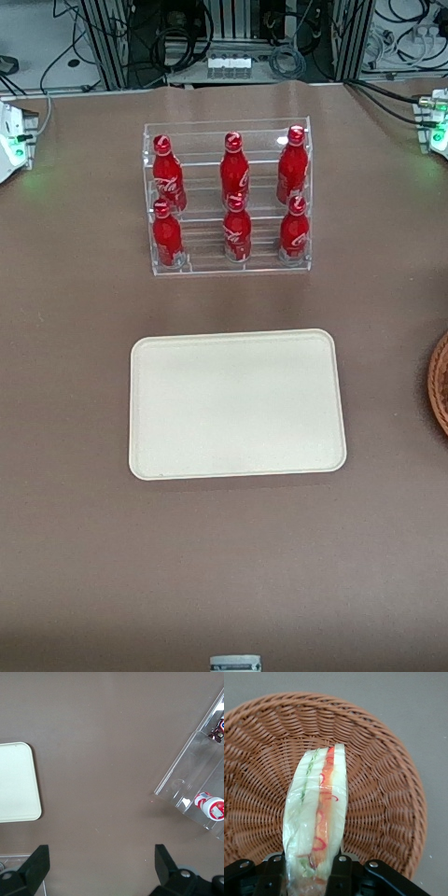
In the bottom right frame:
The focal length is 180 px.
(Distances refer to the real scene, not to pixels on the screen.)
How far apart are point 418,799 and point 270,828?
0.631 feet

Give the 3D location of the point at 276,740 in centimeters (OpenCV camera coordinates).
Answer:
(-7.9, -5.8, 23.6)

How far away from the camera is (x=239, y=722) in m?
0.199

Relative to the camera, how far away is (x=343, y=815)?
0.470 feet

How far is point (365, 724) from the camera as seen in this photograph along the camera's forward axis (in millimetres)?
199

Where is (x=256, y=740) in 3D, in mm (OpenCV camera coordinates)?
(-101, -55, 228)

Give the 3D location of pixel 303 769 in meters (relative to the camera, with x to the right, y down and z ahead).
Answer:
(-0.030, -0.014, 0.167)

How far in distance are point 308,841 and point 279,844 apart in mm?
137

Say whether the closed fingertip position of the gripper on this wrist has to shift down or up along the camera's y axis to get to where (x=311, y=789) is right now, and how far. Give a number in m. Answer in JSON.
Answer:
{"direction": "up", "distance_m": 0.050}

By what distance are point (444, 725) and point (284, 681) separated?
227 millimetres

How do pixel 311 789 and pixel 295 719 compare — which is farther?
pixel 295 719

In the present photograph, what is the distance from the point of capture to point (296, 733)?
0.766ft

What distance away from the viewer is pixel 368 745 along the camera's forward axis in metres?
0.219

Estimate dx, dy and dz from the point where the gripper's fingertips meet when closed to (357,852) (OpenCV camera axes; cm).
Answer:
(4.8, 3.9, 8.7)

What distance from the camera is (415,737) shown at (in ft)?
0.836

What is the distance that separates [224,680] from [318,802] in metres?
0.230

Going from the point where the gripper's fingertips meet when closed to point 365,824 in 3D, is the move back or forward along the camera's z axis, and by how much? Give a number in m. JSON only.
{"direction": "forward", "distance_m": 0.083}

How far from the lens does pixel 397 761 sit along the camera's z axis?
0.203 meters

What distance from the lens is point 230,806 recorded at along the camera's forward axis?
0.245 metres

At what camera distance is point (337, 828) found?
0.137 metres

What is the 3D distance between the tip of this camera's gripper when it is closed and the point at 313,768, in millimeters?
68

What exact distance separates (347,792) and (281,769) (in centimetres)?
12.0

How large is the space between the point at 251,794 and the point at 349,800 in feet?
0.441

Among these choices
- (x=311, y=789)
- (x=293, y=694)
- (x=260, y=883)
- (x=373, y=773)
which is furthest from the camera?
(x=373, y=773)

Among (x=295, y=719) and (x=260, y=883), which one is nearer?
(x=260, y=883)

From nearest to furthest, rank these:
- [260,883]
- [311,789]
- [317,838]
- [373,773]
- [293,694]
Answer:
[260,883] → [317,838] → [311,789] → [293,694] → [373,773]
